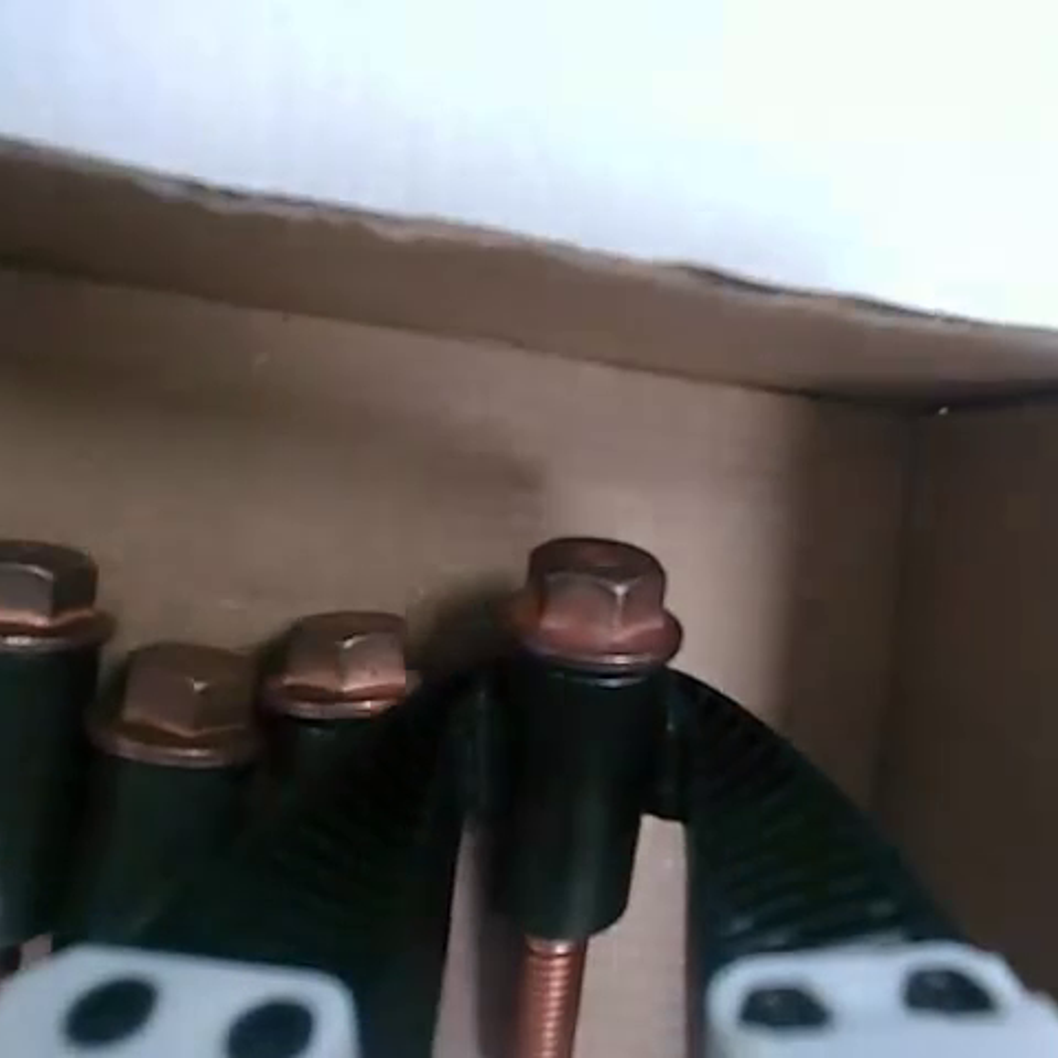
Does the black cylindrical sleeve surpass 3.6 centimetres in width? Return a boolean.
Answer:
false
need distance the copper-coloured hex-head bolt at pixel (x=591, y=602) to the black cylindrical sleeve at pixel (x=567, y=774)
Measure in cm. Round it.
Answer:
about 2 centimetres
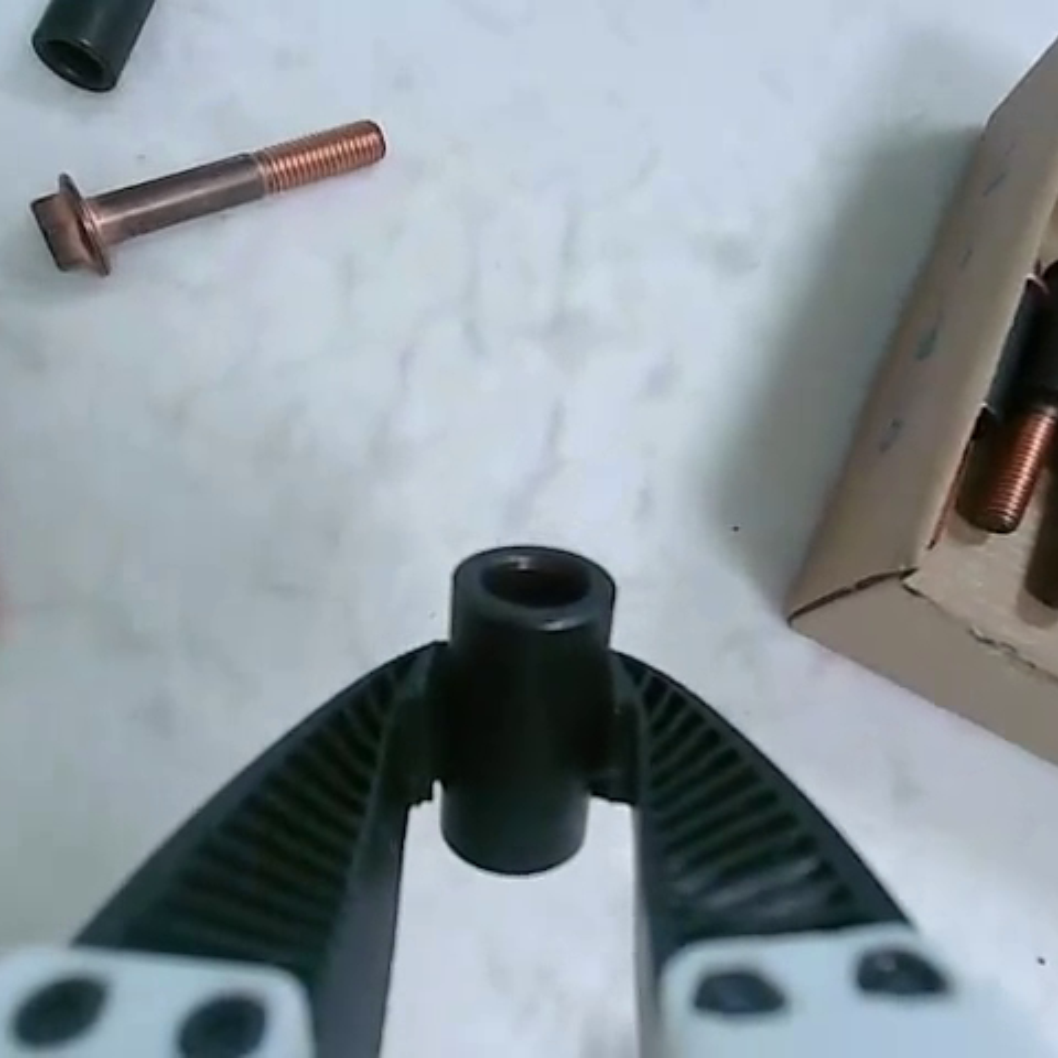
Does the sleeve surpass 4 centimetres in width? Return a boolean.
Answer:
false
